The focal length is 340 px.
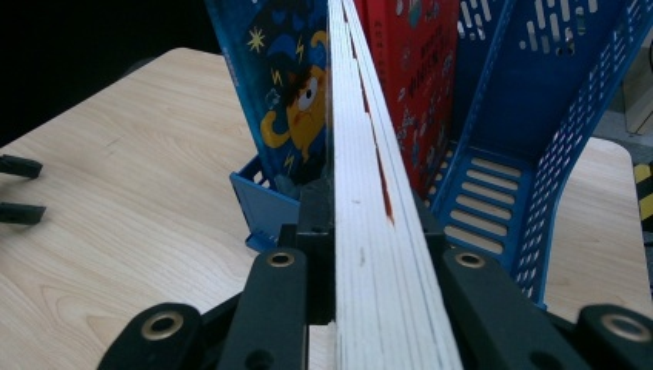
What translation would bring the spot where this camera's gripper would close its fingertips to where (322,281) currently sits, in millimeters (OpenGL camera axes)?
(-10, -18, 29)

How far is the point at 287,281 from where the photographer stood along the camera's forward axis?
66 mm

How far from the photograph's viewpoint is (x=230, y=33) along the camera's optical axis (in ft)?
0.723

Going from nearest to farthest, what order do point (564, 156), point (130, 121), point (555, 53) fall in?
point (564, 156) < point (555, 53) < point (130, 121)

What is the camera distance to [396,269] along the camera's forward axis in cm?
6.6

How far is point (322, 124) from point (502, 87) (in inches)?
8.11

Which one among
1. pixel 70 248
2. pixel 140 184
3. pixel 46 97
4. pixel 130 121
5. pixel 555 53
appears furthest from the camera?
pixel 46 97

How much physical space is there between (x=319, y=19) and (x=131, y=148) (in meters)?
0.341

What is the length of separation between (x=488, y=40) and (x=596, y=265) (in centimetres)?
24.7

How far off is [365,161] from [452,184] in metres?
0.331

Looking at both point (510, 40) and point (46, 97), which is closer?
point (510, 40)

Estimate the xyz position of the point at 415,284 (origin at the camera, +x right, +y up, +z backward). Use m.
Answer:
(0.017, -0.019, -0.063)

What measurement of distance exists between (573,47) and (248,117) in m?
0.309

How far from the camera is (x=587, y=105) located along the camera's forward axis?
0.276m

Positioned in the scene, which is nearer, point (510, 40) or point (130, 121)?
point (510, 40)

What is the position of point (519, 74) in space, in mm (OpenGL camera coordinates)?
(206, 117, -352)

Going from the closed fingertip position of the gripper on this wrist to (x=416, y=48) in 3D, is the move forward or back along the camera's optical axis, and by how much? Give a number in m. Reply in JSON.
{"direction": "forward", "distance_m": 0.131}

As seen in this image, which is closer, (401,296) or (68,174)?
(401,296)

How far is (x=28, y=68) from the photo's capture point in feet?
4.203

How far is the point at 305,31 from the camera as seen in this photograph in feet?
0.933

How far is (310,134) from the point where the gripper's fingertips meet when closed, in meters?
0.231

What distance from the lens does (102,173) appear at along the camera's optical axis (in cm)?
44.4

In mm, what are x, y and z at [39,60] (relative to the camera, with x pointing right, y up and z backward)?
(-1124, 486, -1304)

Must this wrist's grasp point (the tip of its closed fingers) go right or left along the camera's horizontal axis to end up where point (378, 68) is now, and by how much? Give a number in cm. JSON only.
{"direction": "right", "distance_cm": 2.4}

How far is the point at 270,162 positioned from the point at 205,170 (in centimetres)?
18.0

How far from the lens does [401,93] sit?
236mm

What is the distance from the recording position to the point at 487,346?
0.052 m
